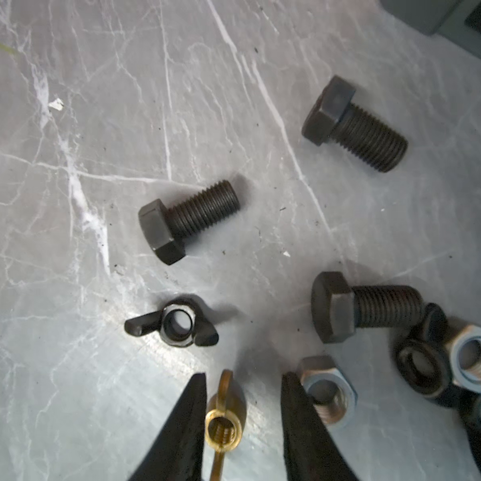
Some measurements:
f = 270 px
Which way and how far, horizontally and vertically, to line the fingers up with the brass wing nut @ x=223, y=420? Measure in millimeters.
Left: 7 mm and down: 21 mm

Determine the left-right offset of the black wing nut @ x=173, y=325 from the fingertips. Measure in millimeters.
Left: 32 mm

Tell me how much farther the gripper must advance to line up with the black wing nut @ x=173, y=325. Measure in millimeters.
35 mm

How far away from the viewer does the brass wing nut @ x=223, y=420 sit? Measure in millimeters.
106 mm

